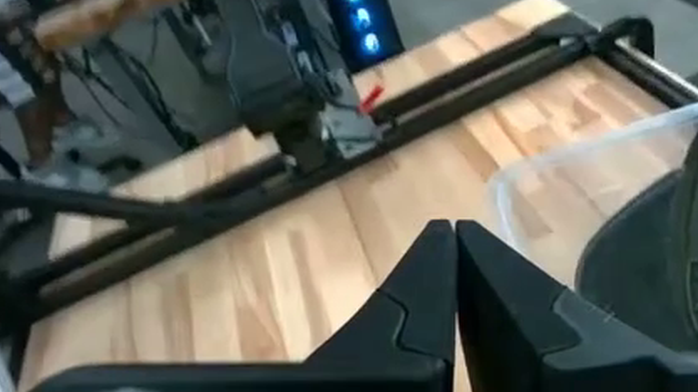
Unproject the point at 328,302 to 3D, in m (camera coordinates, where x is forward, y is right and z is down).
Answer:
(0.529, -0.017, 0.100)

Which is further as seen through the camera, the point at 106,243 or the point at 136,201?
the point at 106,243

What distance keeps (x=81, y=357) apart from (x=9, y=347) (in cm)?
10.2

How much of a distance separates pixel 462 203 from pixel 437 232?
1.522ft

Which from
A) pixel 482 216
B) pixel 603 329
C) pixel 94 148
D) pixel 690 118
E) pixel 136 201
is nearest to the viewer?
pixel 603 329

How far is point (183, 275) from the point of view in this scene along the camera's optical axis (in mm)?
628

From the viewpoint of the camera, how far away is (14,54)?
5.104ft

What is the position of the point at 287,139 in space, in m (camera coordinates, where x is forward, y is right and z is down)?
(0.614, -0.067, -0.063)

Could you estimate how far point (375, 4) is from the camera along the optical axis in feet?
7.085

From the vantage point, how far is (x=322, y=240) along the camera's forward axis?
58.8 cm

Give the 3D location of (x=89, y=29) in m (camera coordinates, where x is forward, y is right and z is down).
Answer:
(1.452, -0.664, -0.432)

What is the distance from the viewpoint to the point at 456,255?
88 millimetres

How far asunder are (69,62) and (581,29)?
1.493m

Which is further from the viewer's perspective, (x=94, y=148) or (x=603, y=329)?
(x=94, y=148)

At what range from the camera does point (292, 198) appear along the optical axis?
2.127ft

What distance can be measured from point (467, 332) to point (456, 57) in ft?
2.223

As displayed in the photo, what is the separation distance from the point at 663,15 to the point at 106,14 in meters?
1.969

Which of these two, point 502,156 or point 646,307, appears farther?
point 502,156

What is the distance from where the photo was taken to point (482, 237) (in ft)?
0.311

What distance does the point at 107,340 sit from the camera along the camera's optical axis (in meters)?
0.601

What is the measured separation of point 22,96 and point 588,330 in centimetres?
184.1

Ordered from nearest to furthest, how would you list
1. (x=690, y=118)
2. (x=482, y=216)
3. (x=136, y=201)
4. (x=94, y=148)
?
(x=690, y=118) → (x=482, y=216) → (x=136, y=201) → (x=94, y=148)

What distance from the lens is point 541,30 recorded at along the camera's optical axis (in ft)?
2.189
